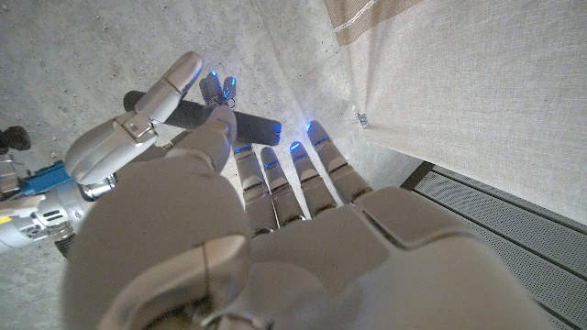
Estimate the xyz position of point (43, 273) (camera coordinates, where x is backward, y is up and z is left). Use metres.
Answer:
(-0.626, -0.290, 0.746)

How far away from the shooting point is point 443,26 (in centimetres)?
42.1

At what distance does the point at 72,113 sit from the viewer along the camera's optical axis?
52.2cm

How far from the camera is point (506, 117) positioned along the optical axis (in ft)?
1.381

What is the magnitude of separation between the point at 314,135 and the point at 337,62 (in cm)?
77.3

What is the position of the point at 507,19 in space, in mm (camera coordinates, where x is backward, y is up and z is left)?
(-338, 227, -359)

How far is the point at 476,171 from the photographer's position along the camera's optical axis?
0.549 meters

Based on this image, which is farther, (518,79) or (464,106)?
(464,106)

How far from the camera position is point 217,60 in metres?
0.616

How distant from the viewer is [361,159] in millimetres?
1105

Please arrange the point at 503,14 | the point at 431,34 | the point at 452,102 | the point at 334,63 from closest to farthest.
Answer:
1. the point at 503,14
2. the point at 431,34
3. the point at 452,102
4. the point at 334,63

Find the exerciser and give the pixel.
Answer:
(229,124)

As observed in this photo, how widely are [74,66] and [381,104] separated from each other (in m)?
0.864

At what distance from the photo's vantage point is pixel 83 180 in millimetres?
152

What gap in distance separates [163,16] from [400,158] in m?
1.296

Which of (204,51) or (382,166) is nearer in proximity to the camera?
(204,51)

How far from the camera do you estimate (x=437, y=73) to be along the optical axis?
0.487 meters

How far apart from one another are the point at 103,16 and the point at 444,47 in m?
0.776
